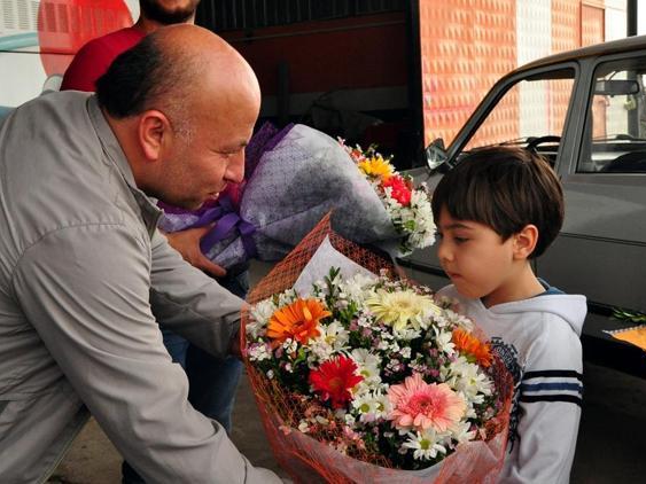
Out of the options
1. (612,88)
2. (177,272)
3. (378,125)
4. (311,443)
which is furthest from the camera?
(378,125)

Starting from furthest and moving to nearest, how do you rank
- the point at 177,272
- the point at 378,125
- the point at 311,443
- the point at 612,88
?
1. the point at 378,125
2. the point at 612,88
3. the point at 177,272
4. the point at 311,443

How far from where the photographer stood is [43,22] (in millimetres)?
5068

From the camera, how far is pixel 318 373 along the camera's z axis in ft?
5.56

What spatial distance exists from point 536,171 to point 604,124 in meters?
2.07

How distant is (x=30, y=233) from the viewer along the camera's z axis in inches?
63.3

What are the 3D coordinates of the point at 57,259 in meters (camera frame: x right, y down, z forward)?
(-0.52, 0.03, 1.59)

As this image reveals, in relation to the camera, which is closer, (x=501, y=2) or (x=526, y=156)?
(x=526, y=156)

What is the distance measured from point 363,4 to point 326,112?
1.39m

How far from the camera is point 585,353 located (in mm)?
4048

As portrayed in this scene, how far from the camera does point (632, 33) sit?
10.9m

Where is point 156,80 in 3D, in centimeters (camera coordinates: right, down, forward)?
(-36, -35, 175)

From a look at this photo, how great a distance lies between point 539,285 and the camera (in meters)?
2.44

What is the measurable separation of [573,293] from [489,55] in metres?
7.00

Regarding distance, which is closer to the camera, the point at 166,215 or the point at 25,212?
the point at 25,212

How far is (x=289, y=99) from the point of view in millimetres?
10687

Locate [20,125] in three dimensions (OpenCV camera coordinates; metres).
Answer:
(-0.67, -0.26, 1.80)

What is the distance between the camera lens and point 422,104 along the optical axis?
914cm

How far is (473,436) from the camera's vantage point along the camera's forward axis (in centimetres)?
164

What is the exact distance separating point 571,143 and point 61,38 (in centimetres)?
321

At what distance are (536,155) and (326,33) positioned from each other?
811cm

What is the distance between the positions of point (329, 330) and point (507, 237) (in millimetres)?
783

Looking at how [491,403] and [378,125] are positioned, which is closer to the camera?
[491,403]
